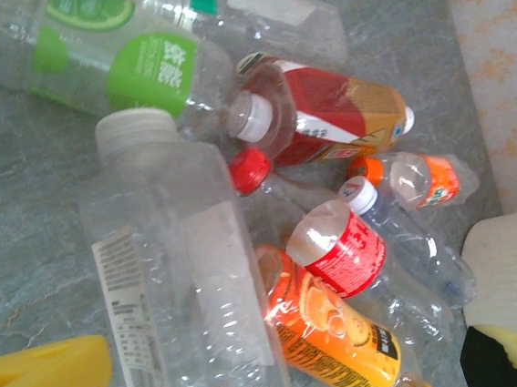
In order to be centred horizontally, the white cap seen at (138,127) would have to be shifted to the right.
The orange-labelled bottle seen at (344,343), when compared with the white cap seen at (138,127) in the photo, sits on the right.
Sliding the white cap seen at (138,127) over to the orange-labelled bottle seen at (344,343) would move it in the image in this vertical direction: down.
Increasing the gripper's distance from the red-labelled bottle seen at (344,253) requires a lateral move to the left.
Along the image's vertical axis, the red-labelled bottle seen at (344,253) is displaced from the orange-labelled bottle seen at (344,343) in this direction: up.
